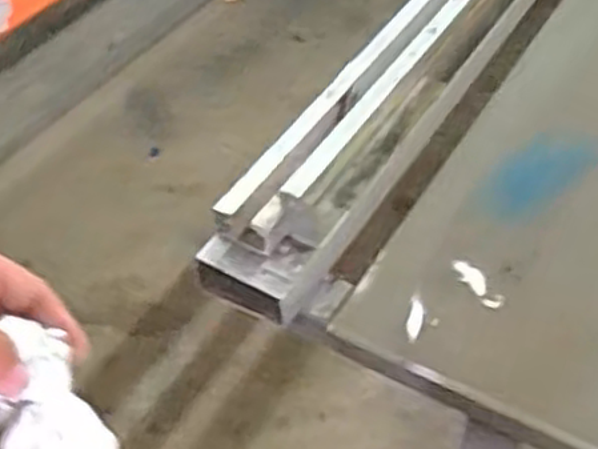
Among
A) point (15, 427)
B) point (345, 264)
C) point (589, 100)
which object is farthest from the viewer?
point (589, 100)

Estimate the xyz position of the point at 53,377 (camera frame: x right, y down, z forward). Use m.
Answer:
(-0.134, 0.083, 0.494)

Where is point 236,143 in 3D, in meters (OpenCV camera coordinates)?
(-0.151, -0.200, 2.144)

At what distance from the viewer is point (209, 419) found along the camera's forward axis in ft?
5.001

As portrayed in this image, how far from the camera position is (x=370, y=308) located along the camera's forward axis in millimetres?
640

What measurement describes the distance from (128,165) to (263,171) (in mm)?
1380

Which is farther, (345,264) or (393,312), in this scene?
(345,264)

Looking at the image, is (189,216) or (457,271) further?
(189,216)

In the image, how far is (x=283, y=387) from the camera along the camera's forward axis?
5.046 ft

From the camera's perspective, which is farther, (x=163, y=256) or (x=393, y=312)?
(x=163, y=256)

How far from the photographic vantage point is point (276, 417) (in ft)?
4.932

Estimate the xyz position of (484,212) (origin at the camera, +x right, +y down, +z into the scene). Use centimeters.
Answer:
(15.1, -1.0, 70.8)

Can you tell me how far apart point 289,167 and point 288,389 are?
2.907 ft

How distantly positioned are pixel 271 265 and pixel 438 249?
131 millimetres

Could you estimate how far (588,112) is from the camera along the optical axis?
80.8cm

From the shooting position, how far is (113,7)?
2.458 metres

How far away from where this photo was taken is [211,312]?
1.639m

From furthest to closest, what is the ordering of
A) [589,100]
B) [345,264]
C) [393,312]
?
[589,100] > [345,264] > [393,312]

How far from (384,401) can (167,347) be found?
41.2 centimetres

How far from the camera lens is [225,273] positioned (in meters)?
0.669

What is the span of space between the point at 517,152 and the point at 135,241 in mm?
1184

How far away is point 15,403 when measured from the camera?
488mm

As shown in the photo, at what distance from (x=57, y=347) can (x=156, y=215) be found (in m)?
1.384
